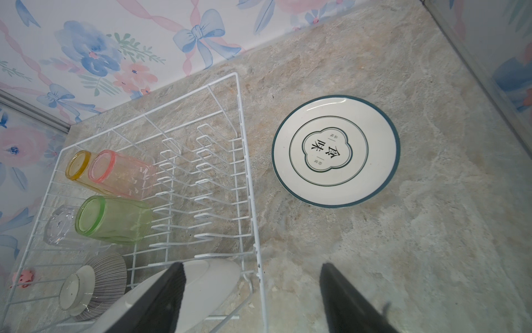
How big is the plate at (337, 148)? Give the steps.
Actual size ~ 17.8 cm
Edges: (327, 96), (343, 206)
Apparent size = sqrt((343 - 327)**2 + (206 - 96)**2) = 111 px
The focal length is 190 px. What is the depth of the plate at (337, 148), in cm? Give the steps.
Depth = focal length * actual size / apparent size = 190 * 17.8 / 111 = 30.5 cm
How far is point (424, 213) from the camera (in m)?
0.24
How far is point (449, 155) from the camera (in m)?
0.26
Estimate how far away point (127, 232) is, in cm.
33.5
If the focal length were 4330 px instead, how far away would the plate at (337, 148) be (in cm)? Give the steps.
Depth = focal length * actual size / apparent size = 4330 * 17.8 / 111 = 694.4 cm
